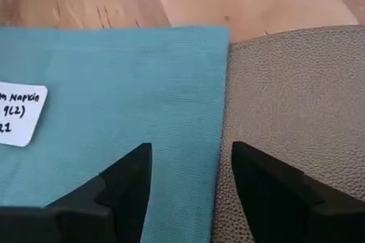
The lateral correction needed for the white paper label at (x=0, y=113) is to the left.
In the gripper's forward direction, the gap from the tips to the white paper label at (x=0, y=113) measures 0.041 metres.
